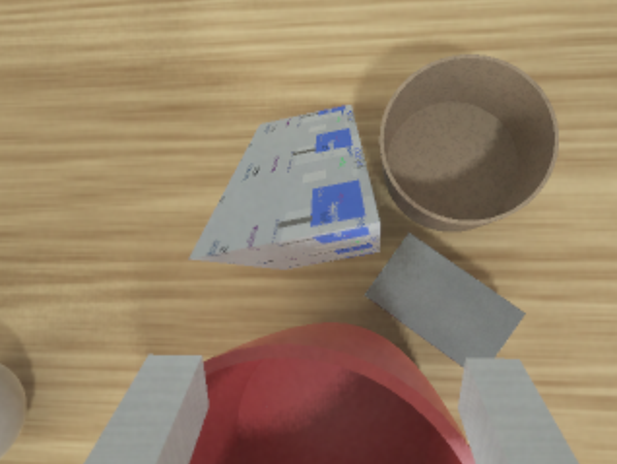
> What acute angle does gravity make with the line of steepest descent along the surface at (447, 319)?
Around 90 deg.
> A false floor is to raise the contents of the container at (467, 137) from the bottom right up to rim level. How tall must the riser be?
Around 4.1 centimetres.
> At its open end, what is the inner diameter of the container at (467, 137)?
Around 6.7 centimetres.
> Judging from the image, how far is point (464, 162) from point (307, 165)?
Around 9.7 centimetres.
